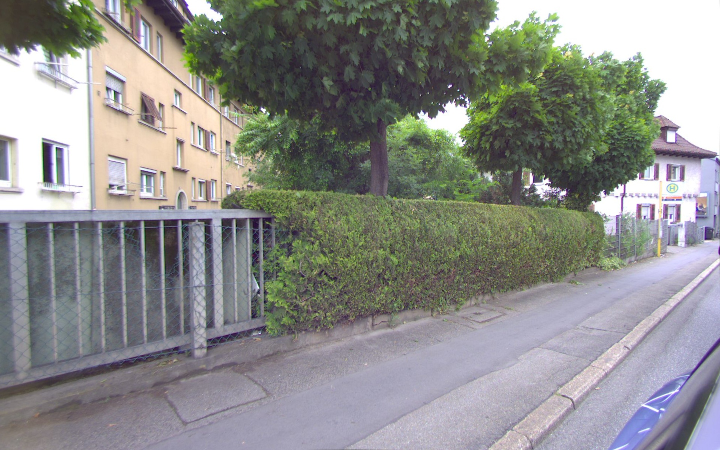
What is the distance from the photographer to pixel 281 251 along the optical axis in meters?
3.73

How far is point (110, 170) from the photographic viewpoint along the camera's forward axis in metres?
13.1

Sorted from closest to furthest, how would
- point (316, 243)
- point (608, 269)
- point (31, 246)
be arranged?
point (31, 246), point (316, 243), point (608, 269)

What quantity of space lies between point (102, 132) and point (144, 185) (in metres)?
2.17

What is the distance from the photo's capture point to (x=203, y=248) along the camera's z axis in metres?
3.35

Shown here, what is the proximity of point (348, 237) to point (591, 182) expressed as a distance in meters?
8.99

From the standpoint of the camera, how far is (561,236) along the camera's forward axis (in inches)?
316

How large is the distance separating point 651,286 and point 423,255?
6.83 metres

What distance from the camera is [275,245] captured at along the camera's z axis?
3.70 metres

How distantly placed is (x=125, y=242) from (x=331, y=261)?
1.84 meters

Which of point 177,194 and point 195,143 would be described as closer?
point 177,194

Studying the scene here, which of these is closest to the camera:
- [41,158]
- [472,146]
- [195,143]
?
[472,146]

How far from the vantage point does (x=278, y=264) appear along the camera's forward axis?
368 cm

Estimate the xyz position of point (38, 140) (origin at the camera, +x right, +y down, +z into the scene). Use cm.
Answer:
(-821, -199, 964)

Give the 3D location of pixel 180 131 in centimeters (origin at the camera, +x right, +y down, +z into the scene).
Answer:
(-881, -430, 1874)

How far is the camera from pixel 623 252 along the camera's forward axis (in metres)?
12.8

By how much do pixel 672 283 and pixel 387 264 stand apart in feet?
27.8

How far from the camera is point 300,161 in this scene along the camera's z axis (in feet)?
41.9

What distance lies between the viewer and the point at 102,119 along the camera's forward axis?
1255cm

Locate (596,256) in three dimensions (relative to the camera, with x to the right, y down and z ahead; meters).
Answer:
(6.69, 0.95, 10.33)

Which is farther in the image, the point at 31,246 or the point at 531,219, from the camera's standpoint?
the point at 531,219

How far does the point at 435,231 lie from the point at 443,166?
9710 millimetres

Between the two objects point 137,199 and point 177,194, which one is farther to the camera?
point 177,194
